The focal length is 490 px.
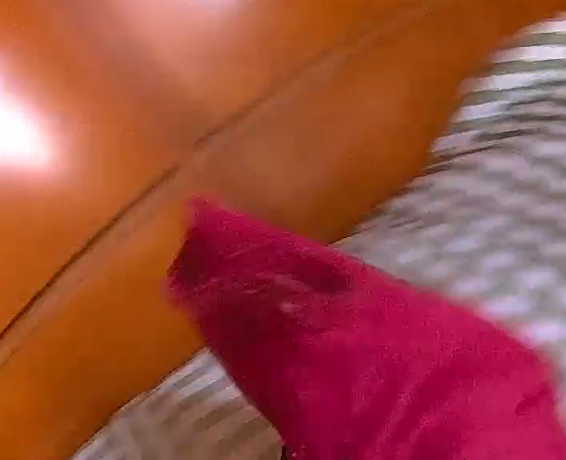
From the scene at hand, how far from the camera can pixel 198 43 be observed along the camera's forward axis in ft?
1.33

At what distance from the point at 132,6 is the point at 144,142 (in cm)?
12.3

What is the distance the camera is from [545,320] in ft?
0.79

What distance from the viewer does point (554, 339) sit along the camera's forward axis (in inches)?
8.89

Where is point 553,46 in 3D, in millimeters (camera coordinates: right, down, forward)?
(254, -193, 402)

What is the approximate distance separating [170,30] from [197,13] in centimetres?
2.9

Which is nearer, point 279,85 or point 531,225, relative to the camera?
point 531,225

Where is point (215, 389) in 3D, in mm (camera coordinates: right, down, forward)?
(-51, 118, 350)

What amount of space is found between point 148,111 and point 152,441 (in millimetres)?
271

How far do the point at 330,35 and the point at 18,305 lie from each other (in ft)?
1.24

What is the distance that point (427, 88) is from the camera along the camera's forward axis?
499 millimetres

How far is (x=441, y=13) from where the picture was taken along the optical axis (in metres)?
0.49

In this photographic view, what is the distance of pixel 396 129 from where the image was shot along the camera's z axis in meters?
0.50

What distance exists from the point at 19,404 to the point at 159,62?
338mm

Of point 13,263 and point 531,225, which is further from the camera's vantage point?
point 13,263

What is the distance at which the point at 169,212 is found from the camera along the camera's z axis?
429 mm

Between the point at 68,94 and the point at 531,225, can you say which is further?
the point at 68,94

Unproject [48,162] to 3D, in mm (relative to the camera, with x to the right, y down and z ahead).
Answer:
(-196, -65, 379)

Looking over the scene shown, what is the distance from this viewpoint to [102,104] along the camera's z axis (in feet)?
1.27

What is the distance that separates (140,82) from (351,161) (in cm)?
21.7

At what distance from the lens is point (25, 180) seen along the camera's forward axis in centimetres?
37.4
